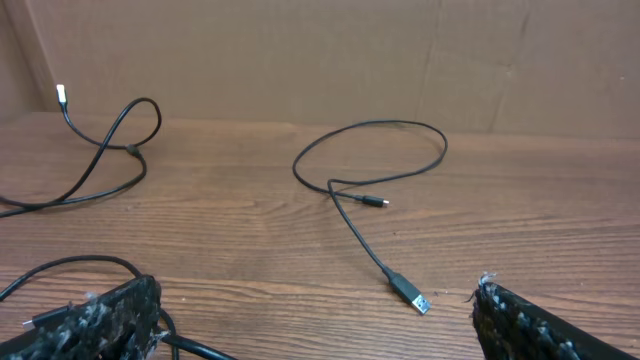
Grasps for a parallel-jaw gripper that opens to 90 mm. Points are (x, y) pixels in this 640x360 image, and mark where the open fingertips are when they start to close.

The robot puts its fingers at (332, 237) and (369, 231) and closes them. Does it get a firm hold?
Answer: Yes

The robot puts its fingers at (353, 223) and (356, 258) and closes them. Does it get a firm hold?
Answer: No

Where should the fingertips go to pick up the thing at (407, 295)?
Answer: [[340, 238], [362, 232]]

